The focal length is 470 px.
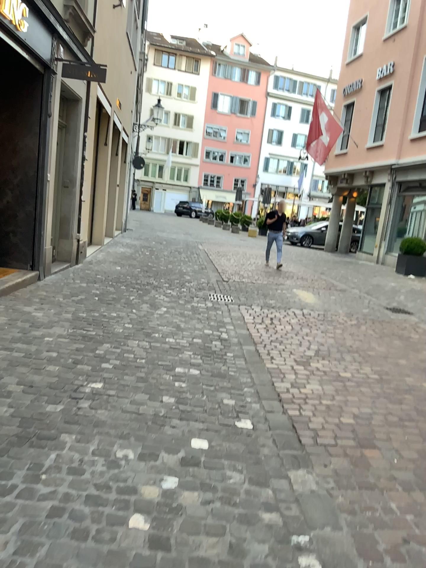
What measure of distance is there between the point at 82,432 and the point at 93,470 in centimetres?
37

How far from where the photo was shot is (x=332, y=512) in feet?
6.98

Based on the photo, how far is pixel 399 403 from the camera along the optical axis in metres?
3.35

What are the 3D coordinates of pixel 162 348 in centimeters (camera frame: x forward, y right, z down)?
(418, -44, 62)

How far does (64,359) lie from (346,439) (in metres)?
2.06

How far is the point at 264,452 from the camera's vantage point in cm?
264

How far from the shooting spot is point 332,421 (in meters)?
3.12

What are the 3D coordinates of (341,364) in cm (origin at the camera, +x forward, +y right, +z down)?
(433, 119, 79)

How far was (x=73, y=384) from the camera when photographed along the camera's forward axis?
3.12 metres

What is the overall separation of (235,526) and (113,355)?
2.08m

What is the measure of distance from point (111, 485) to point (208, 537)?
497 millimetres

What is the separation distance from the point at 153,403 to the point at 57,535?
51.3 inches

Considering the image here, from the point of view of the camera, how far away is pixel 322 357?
14.8 ft

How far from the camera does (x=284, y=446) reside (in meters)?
2.75

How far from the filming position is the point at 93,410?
2.80 m

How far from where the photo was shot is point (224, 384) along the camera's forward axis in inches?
142

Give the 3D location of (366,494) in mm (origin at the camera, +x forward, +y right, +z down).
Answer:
(2287, 745, 1050)
